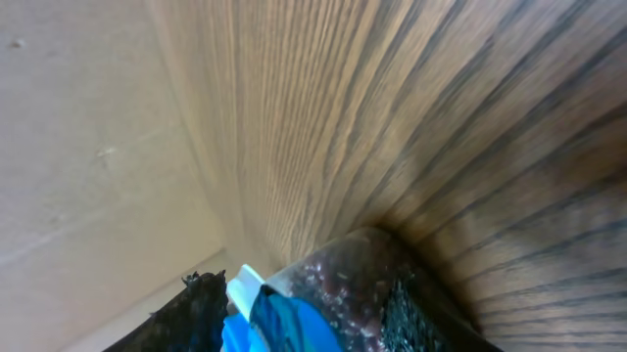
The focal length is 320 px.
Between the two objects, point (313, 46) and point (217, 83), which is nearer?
point (313, 46)

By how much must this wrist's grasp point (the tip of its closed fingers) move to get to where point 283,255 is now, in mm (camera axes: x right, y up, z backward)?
(-31, -57, -266)

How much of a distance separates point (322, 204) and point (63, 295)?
798 mm

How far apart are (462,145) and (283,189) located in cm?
16.6

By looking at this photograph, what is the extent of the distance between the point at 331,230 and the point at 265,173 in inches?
3.32

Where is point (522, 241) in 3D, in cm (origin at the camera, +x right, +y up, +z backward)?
(6.4, -2.0, -9.5)

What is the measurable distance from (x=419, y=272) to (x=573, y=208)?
7.3cm

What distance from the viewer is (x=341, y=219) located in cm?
19.0

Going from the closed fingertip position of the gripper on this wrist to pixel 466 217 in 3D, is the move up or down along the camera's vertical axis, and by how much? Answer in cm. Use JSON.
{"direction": "up", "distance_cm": 2.0}

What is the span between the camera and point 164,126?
17.92 inches

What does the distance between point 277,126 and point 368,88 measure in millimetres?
92

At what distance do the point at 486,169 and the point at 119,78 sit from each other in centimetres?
38.7

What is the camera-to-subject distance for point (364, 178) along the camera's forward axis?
147 mm

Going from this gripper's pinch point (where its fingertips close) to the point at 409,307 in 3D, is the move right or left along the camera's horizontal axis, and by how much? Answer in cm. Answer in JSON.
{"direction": "right", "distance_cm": 2.5}

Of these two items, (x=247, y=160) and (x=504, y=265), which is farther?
(x=247, y=160)

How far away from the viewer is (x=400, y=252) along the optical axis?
0.471 feet

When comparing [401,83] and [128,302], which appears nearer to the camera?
[401,83]

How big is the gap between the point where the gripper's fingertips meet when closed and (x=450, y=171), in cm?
5.9

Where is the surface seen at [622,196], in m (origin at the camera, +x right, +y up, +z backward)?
(0.068, -0.005, -0.068)

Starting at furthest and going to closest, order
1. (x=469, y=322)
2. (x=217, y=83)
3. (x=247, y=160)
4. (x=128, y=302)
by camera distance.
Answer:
(x=128, y=302) > (x=247, y=160) > (x=217, y=83) > (x=469, y=322)

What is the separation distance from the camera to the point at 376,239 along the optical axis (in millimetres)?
147

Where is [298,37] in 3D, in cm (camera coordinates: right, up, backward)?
(-0.5, 5.8, -13.3)

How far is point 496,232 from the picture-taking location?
101mm

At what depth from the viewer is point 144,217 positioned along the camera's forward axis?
25.41 inches

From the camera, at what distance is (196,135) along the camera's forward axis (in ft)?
1.365

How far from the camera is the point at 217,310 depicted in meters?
0.086

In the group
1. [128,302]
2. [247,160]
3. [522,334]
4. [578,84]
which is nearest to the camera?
[578,84]
